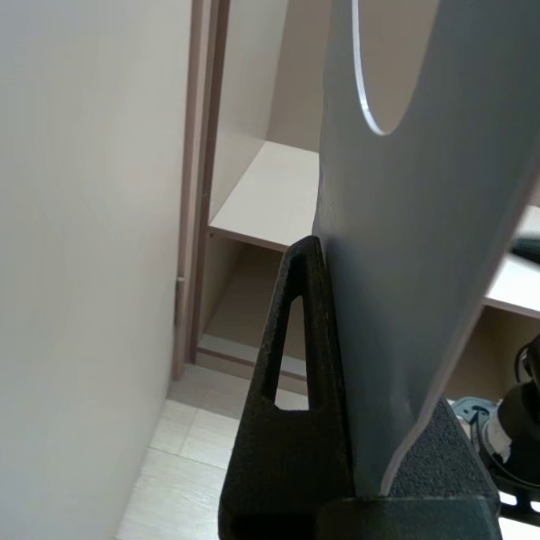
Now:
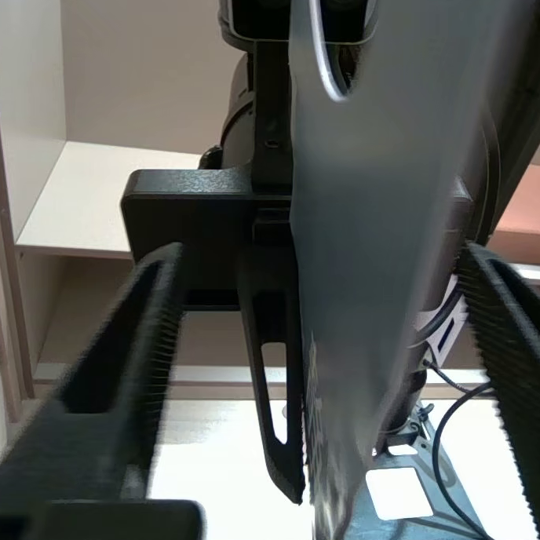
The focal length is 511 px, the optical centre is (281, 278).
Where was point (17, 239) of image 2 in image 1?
[210, 221]
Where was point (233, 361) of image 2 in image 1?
hidden
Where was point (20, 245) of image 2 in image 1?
[211, 226]
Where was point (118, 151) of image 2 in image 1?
[308, 155]
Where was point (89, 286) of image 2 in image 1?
[258, 274]
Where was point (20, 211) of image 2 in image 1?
[218, 198]
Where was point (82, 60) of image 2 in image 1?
[293, 68]
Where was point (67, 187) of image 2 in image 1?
[259, 182]
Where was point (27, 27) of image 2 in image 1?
[254, 37]
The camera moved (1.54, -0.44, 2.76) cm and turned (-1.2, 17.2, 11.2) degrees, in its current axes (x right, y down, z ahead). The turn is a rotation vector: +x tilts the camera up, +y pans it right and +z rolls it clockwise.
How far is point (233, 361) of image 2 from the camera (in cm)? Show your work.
Same point in image 1: hidden, so can't triangulate
Estimated depth ≈ 123.5 cm
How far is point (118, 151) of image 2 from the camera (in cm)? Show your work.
Same point in image 1: (308, 155)
Lens distortion: small
Without the rotation = (308, 155) rotated by (1.2, -17.2, -11.2) degrees = (126, 151)
Disparity in x = 126 - 118 = 8 px, too small to triangulate
Estimated depth ≈ 131.6 cm
